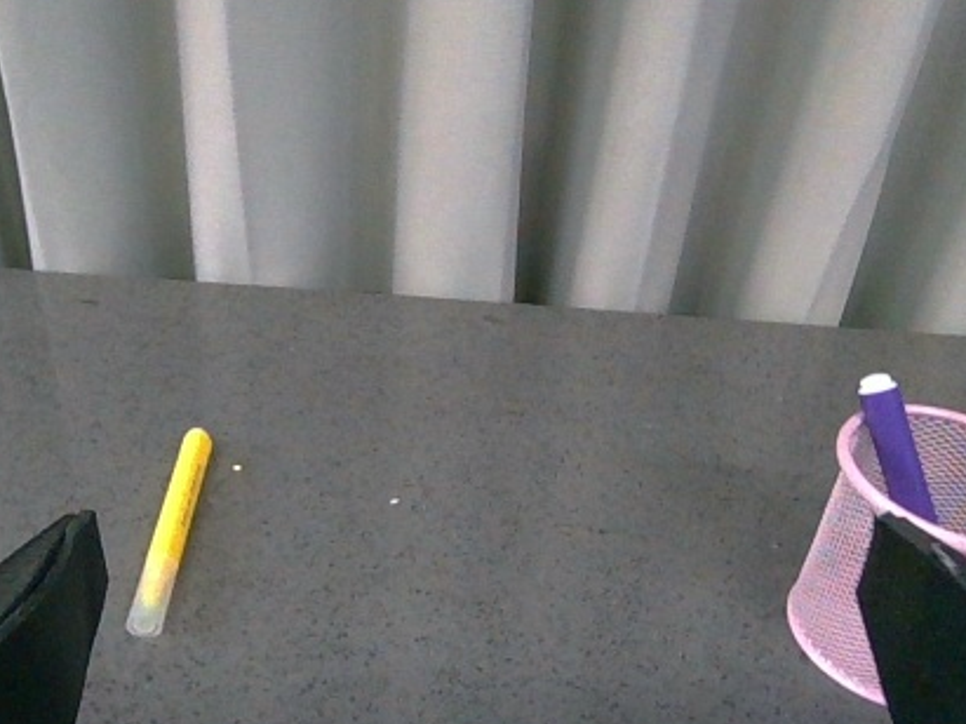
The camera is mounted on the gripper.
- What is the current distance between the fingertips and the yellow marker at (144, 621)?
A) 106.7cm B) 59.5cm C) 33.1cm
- C
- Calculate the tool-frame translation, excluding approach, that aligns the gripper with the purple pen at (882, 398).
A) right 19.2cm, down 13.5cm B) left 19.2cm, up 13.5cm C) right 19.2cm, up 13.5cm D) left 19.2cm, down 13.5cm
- A
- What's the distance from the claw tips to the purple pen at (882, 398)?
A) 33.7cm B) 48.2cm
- A
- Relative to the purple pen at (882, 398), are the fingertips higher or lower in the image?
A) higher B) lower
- B
